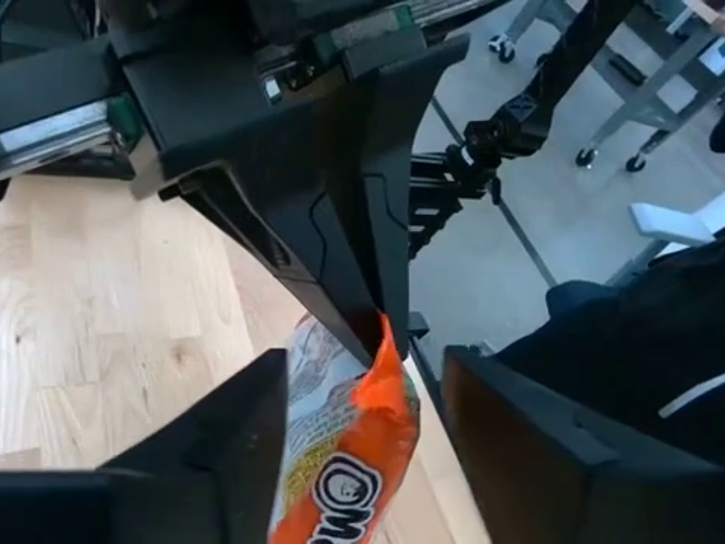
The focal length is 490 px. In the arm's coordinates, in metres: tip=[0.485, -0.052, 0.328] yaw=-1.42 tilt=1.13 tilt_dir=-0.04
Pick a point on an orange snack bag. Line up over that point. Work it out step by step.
Orange snack bag: at (351, 470)
Where the gripper would land: (361, 362)
Error right in the picture ≈ 0.003 m
Error up in the picture ≈ -0.018 m
Picture right, in the arm's axes = (cos(yaw), sin(yaw)) = (cos(-1.42), sin(-1.42)) = (0.150, -0.989)
Picture up, in the arm's axes = (-sin(yaw), cos(yaw)) = (0.989, 0.150)
Move = error right × picture right + error up × picture up = 0.003 × (0.150, -0.989) + (-0.018) × (0.989, 0.150) = (-0.017, -0.006) m
Goal = tip + move = (0.485, -0.052) + (-0.017, -0.006) = (0.468, -0.058) m
Length of the move = √((-0.017)² + (-0.006)²) = 0.018 m
Lined up to begin with (within 0.02 m)? 0.018 < 0.02, so yes
